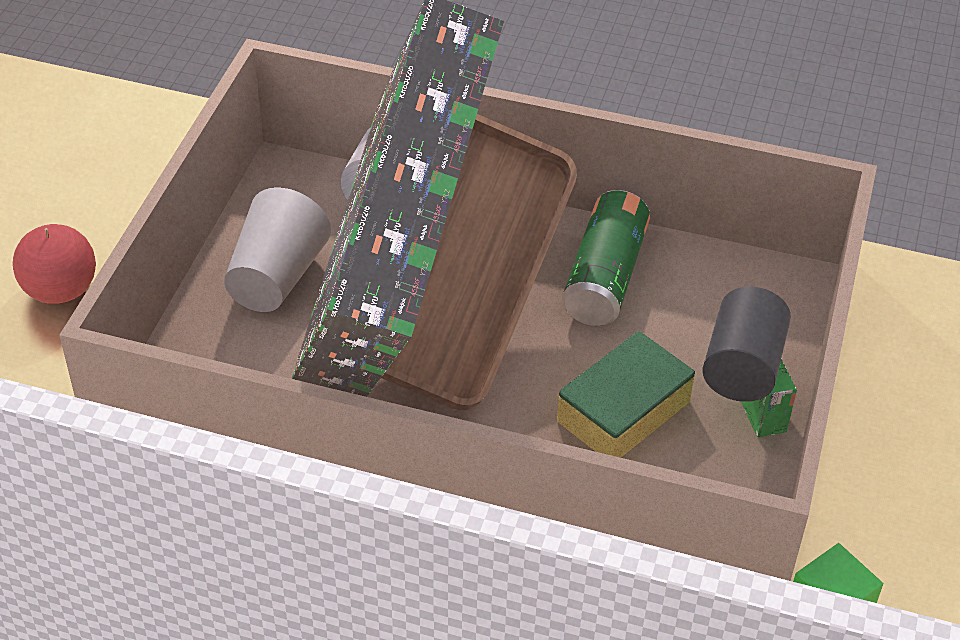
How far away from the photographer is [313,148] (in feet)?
5.41

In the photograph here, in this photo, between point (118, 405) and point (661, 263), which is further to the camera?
point (661, 263)

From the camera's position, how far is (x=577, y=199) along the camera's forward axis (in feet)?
5.24

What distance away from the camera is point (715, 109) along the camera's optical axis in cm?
292.0

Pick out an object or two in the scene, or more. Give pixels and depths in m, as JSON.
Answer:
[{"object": "cylinder", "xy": [747, 344], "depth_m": 1.331}, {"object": "cup", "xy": [275, 248], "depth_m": 1.466}]

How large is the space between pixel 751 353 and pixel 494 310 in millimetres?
241

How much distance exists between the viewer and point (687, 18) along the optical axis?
10.159 ft

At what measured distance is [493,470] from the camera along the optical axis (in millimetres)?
1288

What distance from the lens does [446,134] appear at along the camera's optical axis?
48.40 inches

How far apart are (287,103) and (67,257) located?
0.910 ft

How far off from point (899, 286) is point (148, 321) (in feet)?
2.26

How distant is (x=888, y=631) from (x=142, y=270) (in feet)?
2.66

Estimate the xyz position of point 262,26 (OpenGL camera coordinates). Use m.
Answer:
(-0.400, 0.539, -3.057)

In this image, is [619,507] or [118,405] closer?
[619,507]

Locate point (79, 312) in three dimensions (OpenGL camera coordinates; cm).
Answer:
(-32.3, 0.6, -134.2)

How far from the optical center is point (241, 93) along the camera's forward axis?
1572mm

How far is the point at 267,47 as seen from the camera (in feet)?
5.18

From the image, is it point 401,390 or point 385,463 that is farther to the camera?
point 401,390
